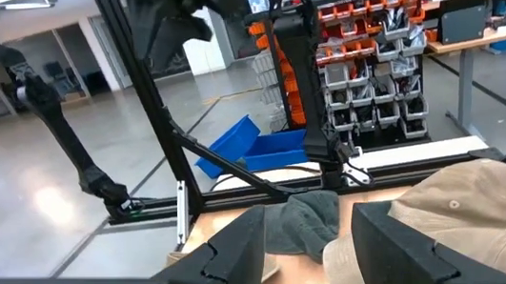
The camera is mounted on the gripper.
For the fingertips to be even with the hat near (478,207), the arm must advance 165 millimeters.
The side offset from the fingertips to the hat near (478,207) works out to 183 millimeters to the right.
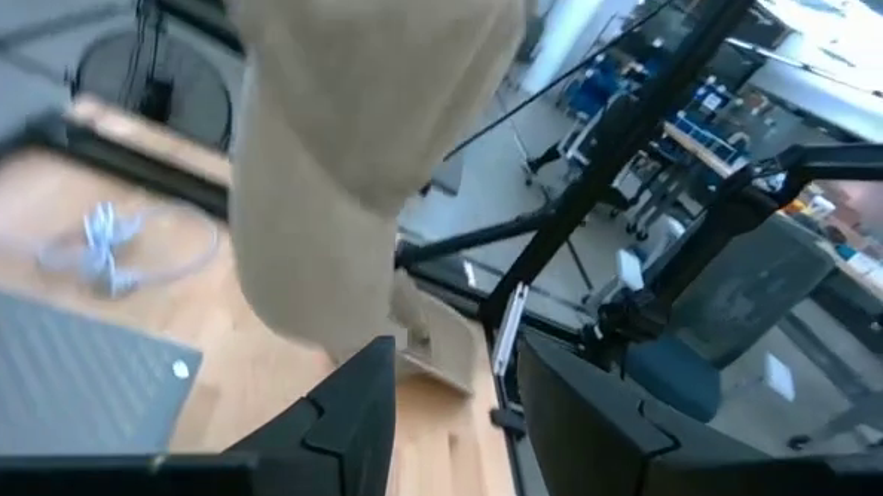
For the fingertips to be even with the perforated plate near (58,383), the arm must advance 167 millimeters.
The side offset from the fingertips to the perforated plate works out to 239 millimeters to the left.
